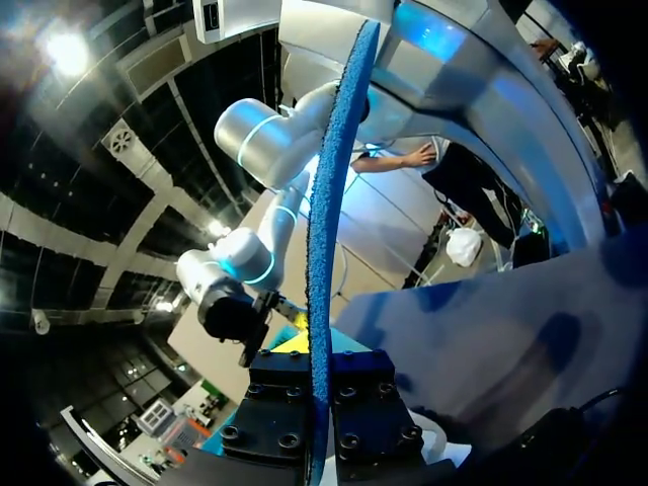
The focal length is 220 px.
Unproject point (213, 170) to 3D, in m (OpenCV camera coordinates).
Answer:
(-2.782, -1.971, 4.696)

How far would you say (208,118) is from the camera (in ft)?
11.153

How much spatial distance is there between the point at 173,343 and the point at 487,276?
9.935 ft

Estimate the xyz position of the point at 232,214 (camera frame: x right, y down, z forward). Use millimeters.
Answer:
(-2668, -1003, 5907)

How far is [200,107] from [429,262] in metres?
4.759

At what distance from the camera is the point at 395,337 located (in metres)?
0.432

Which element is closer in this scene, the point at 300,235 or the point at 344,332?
the point at 344,332

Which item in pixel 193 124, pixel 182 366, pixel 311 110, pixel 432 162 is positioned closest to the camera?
pixel 311 110

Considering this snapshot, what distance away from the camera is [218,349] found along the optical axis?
2.118 m

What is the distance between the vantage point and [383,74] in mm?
287

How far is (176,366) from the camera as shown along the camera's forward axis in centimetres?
507.9

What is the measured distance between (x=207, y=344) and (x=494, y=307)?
2709 millimetres

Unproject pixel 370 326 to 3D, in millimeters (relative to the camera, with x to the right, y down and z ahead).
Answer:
(143, 235, 601)

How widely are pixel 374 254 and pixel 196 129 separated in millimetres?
4244

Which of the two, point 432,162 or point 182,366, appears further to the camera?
point 182,366

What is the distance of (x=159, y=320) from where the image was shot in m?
5.417

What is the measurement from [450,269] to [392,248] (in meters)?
0.735

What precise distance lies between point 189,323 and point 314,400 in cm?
273.7

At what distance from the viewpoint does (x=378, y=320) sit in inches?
22.84

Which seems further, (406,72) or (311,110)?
(311,110)

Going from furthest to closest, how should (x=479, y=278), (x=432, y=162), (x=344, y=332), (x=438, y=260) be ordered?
1. (x=438, y=260)
2. (x=432, y=162)
3. (x=344, y=332)
4. (x=479, y=278)

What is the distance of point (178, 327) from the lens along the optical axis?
2088 mm

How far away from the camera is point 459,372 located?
0.211 meters
